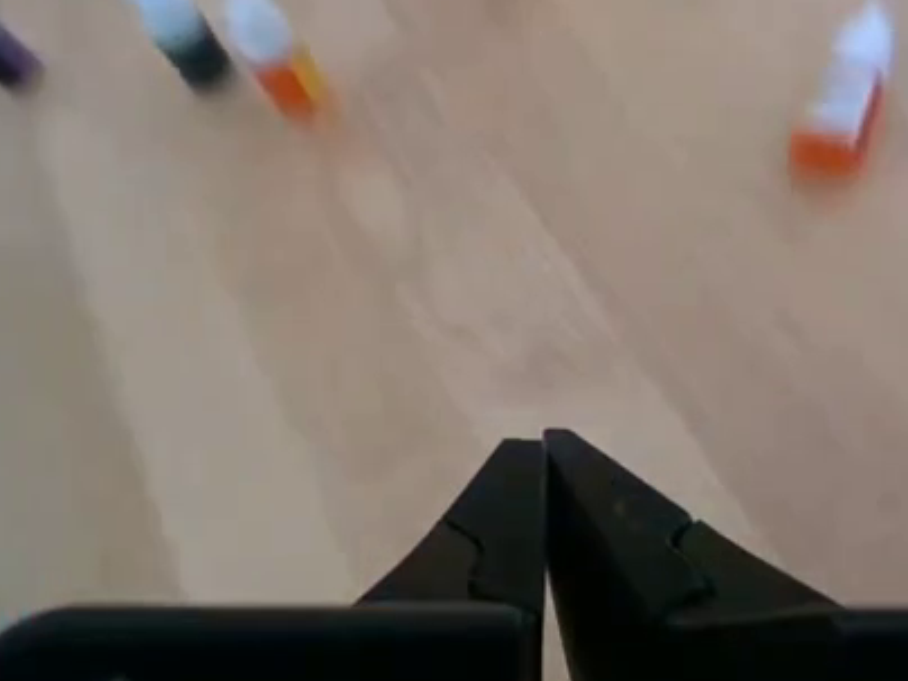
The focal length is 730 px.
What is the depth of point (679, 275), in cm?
19.8
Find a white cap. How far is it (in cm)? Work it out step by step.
Location: (259, 32)
Endpoints: (228, 32), (271, 0)
Span in the image = √((271 − 228)² + (32 − 0)²) = 54 px
True span ≈ 1.7 cm
Distance from the camera = focal length × true span / span in the image = 730 × 1.7 / 54 = 23.0 cm
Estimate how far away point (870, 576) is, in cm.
16.0
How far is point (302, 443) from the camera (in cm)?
20.7
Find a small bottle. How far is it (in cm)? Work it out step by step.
Location: (834, 129)
Endpoints: (824, 81), (879, 106)
Span in the image = √((879 − 824)² + (106 − 81)²) = 60 px
True span ≈ 1.6 cm
Distance from the camera = focal length × true span / span in the image = 730 × 1.6 / 60 = 19.5 cm
